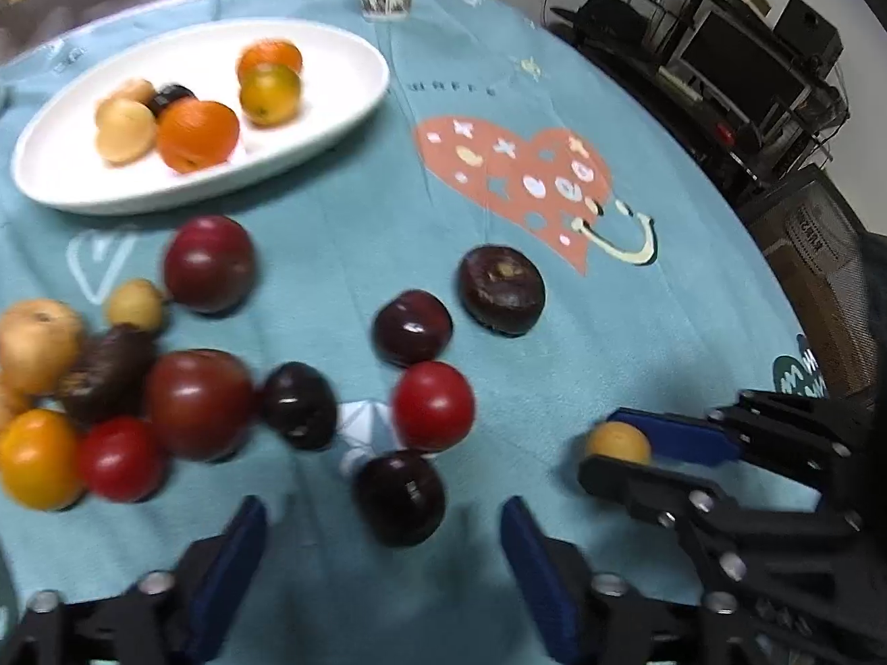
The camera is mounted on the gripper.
Operator: the red tomato at [433, 402] how wide
Use metres.
Robot: About 0.029 m.
Operator: distance from camera to the red tomato at [433, 402]? Use metres.
Robot: The camera is 0.139 m from the red tomato at [433, 402].
Operator: Please compute the straight-line distance between the white oval plate at [69, 164] and the red tomato at [433, 402]. Use metres.
Robot: Somewhere around 0.269 m.
